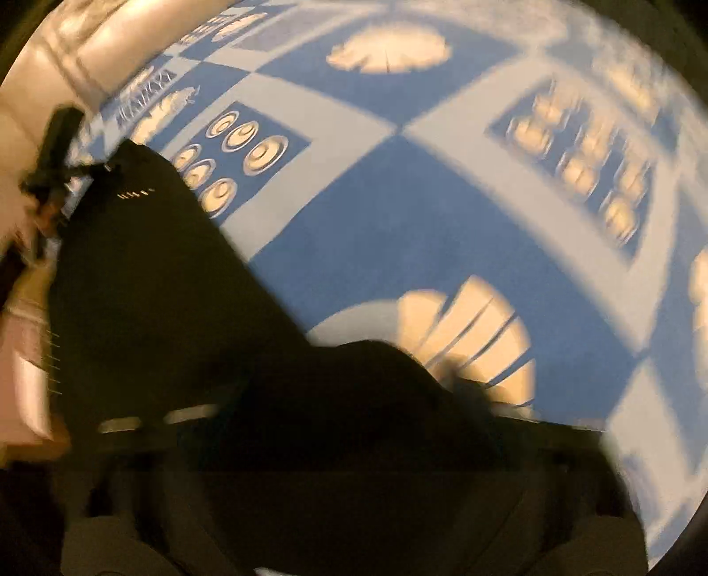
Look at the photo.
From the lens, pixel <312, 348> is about 14 centimeters away.
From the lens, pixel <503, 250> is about 13 centimeters away.
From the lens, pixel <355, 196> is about 16 centimeters away.
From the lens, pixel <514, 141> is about 15 centimeters away.
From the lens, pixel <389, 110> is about 17 centimeters away.
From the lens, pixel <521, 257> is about 13 centimeters away.
